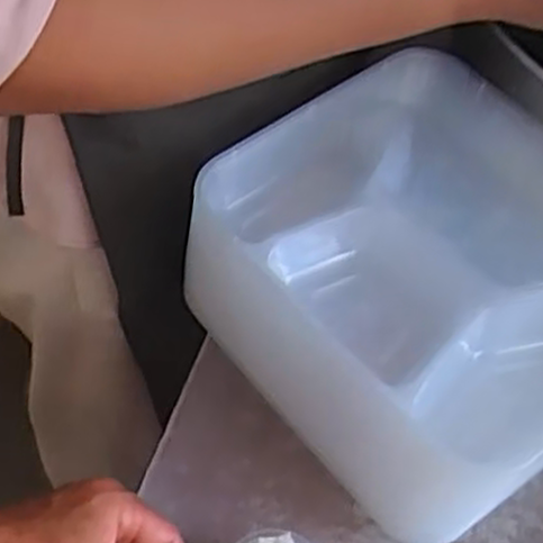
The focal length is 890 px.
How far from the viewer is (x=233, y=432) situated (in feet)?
1.62

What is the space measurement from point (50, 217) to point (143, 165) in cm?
6.8

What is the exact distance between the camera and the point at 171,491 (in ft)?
1.54

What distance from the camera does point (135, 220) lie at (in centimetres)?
52.0

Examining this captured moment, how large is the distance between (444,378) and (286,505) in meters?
0.12

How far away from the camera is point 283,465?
1.585ft

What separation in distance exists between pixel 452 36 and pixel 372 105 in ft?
0.17

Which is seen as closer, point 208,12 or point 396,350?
point 208,12

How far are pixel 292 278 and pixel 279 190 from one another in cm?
5.9

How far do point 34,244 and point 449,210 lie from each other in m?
0.24

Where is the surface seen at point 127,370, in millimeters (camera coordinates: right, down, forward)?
(-105, 72, 642)

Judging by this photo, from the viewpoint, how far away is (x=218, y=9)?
0.35m

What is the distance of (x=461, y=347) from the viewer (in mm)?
424

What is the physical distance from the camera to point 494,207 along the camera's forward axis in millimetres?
484

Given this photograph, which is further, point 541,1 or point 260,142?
point 260,142

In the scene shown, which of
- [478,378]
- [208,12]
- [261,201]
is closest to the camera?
[208,12]

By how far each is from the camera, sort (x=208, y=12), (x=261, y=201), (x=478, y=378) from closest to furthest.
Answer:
1. (x=208, y=12)
2. (x=478, y=378)
3. (x=261, y=201)

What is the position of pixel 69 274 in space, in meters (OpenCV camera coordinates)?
(-0.124, 0.002, 0.542)

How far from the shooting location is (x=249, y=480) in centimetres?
47.8

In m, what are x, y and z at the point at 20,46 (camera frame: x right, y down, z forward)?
(-0.093, -0.083, 0.330)

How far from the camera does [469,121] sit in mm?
500

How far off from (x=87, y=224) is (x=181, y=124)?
0.300ft

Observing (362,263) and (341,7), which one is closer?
(341,7)
